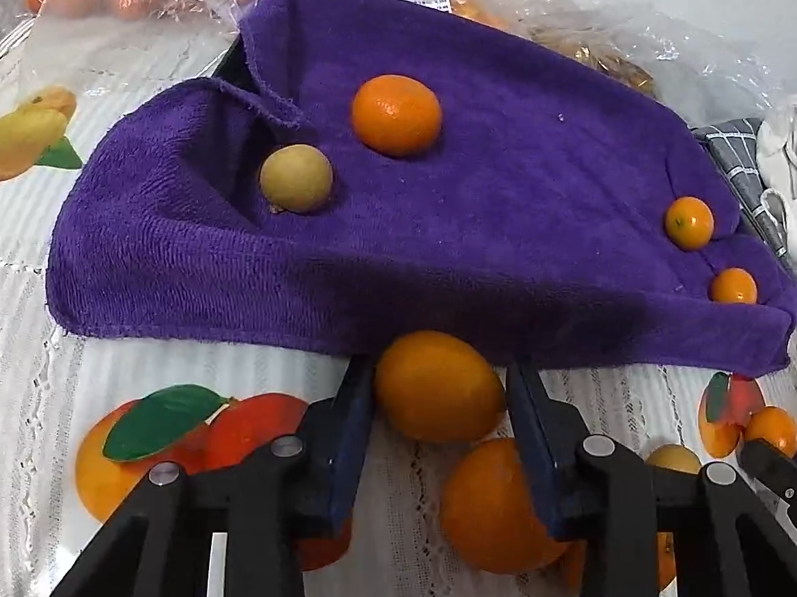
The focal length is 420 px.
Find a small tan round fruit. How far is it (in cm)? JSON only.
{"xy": [298, 176], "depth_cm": 13.6}
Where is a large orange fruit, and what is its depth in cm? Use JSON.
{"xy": [491, 524], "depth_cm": 8.9}
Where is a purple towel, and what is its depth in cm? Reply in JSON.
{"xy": [522, 237], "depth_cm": 18.4}
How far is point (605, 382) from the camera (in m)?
0.16
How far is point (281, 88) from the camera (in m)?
0.17
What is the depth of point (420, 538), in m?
0.10
